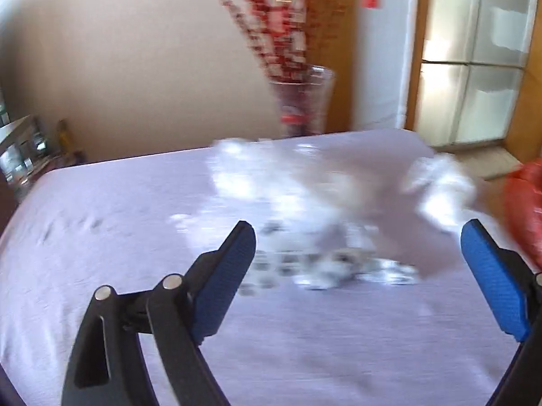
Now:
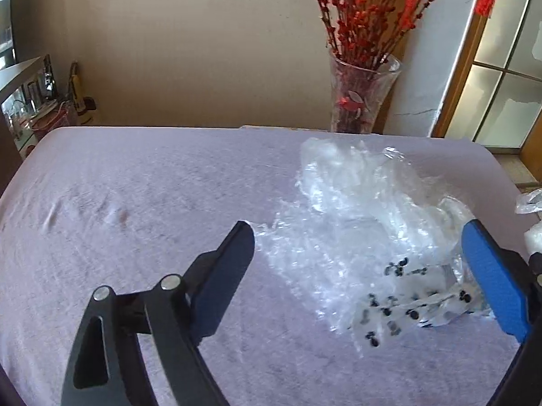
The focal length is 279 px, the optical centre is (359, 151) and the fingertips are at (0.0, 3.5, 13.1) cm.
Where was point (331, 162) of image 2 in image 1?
[234, 157]
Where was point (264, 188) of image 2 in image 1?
[200, 191]
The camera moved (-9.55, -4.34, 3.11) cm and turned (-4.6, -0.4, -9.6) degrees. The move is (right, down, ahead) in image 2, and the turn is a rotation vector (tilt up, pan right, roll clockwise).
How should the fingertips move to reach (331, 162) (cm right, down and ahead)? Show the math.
Match in image 1: (234, 157)
Lens distortion: too large to triangulate
Depth: about 20.9 cm
Right of the camera = (x - centre x) * depth / focal length = (331 - 359) * 20.9 / 279 = -2.1 cm
Down from the camera = (y - centre y) * depth / focal length = (162 - 151) * 20.9 / 279 = 0.8 cm
Offset = (right, down, depth) - fingertips = (-2.1, 0.8, 20.9) - (0.0, 3.5, 13.1) = (-2.1, -2.7, 7.8) cm
Is that point where the fingertips would close? no
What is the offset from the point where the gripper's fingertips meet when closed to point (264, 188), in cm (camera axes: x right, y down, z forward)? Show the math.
Match in image 1: (200, 191)
Lens distortion: too large to triangulate
Depth: about 24.6 cm
Right of the camera: about -8.7 cm
Down from the camera: about 3.5 cm
Offset = (right, down, depth) - fingertips = (-8.7, 3.5, 24.6) - (0.0, 3.5, 13.1) = (-8.7, 0.0, 11.5) cm
Is that point where the fingertips would close? no
